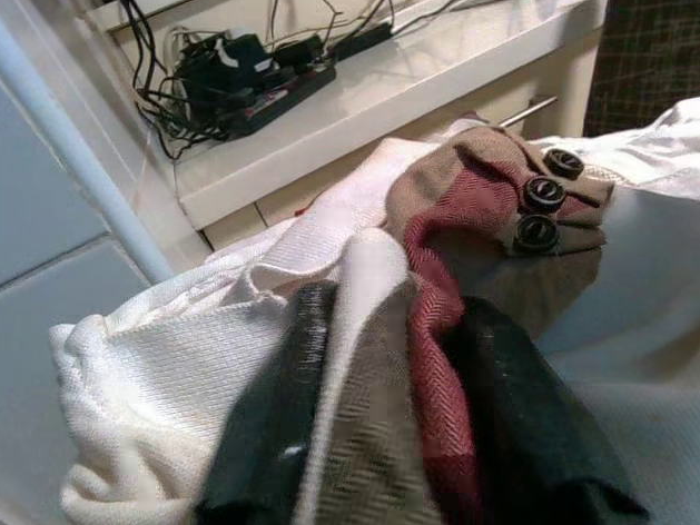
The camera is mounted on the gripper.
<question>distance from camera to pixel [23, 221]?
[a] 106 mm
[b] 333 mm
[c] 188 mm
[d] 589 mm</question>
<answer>[c]</answer>
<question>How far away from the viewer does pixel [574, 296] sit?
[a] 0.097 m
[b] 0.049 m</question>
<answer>[a]</answer>
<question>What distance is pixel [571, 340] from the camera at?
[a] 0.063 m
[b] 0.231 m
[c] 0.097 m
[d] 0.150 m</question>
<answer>[c]</answer>
